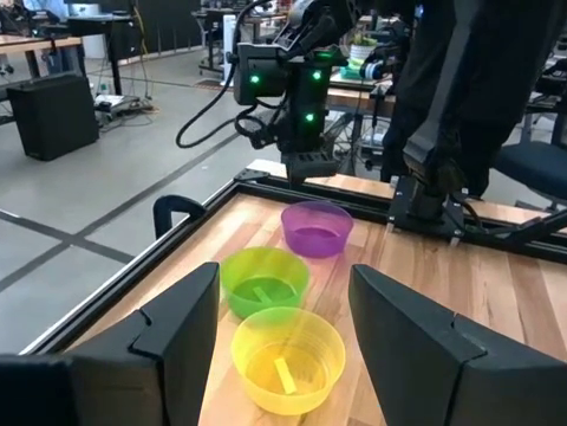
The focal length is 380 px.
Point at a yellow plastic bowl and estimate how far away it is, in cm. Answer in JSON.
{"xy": [289, 349], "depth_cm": 44.6}
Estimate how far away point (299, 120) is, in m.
0.51
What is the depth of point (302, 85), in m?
0.48
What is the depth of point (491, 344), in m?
0.06
